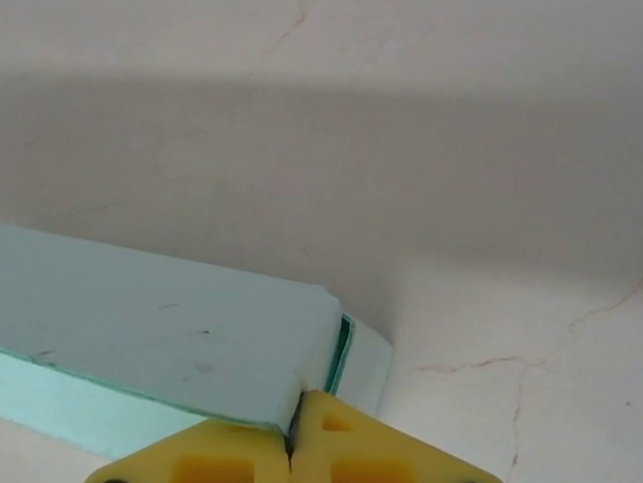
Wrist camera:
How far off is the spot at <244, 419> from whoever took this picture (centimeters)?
7.7 cm
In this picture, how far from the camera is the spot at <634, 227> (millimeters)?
185 mm
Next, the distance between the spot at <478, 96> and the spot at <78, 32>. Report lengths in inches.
7.4 in
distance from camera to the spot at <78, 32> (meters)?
0.246 m
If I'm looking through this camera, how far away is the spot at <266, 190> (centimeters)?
21.7 cm
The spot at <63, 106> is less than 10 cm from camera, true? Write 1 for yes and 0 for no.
0
